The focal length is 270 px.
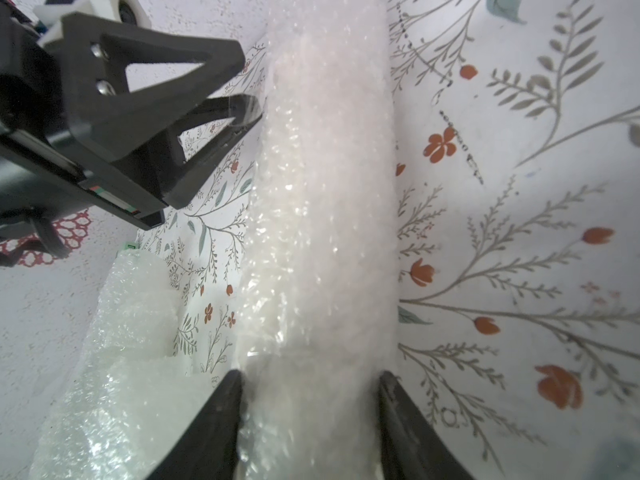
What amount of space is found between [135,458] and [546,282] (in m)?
0.213

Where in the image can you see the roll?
(325, 207)

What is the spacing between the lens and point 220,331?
0.776ft

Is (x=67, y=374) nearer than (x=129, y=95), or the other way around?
(x=129, y=95)

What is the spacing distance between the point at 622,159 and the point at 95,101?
0.198 m

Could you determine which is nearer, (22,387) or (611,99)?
(611,99)

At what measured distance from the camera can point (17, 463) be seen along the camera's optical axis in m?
0.453

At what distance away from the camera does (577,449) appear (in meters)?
0.084

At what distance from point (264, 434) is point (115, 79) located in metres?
0.150

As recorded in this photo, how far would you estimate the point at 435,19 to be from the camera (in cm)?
15.9

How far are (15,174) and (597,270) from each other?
23.6 centimetres

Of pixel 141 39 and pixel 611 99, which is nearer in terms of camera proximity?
pixel 611 99

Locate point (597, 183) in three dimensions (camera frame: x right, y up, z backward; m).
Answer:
(0.095, 0.018, -0.095)

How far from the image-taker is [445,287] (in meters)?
0.120

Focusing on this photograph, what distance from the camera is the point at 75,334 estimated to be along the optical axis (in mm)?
520

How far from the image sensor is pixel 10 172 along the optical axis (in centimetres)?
11.7

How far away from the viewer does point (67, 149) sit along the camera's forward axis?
109mm

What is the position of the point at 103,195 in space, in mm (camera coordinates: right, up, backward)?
(-120, 23, -142)
